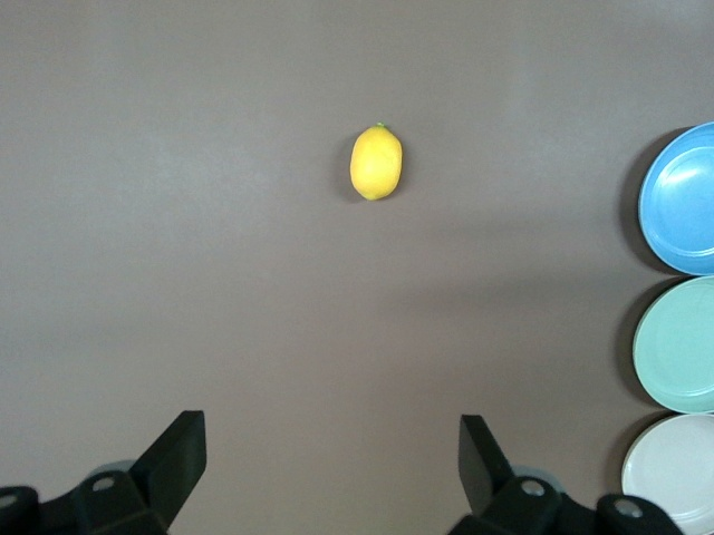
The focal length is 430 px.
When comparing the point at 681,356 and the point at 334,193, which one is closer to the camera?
the point at 334,193

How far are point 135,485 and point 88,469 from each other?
655 mm

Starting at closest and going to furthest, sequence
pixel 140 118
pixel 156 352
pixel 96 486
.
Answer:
pixel 96 486 < pixel 140 118 < pixel 156 352

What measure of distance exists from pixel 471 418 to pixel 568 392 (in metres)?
0.550

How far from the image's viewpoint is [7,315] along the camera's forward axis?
22.70 inches

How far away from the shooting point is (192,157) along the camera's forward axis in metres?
0.550

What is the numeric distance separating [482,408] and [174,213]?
0.500m

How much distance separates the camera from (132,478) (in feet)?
0.372

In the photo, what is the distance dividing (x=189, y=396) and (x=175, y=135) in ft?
1.154

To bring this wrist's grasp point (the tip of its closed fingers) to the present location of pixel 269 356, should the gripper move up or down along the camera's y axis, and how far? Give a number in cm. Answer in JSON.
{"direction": "down", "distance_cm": 5.3}

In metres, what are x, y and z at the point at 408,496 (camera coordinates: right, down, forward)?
(0.071, 0.332, 0.635)

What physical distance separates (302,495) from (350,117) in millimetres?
536

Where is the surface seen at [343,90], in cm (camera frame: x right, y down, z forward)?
(-2.2, -22.9, 54.2)

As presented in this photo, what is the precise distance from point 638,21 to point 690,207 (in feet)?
0.812

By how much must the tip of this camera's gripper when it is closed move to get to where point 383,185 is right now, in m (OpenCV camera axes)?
(0.037, -0.166, 0.351)

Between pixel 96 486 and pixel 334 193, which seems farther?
pixel 334 193

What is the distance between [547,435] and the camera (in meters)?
0.625

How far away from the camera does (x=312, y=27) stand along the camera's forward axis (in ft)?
1.737

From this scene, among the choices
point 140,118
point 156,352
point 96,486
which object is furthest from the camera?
point 156,352

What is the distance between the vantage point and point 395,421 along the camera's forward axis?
0.615 meters

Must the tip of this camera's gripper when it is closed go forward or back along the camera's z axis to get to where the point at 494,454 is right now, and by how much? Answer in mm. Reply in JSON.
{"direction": "back", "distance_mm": 42}

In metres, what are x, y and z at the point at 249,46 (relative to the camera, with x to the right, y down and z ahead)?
(-0.137, -0.280, 0.531)

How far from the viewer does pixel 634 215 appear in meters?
0.576

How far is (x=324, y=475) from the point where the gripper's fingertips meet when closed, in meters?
0.519

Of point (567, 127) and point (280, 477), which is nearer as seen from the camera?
point (567, 127)

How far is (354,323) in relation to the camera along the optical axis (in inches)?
23.25

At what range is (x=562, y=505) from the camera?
0.101m
